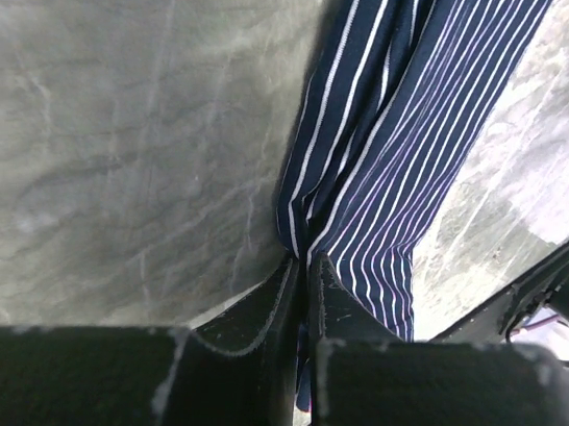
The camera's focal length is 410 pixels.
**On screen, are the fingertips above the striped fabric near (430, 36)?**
no

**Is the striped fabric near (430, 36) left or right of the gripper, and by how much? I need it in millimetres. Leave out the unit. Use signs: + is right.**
37

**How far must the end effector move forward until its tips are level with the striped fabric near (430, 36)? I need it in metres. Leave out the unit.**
0.033

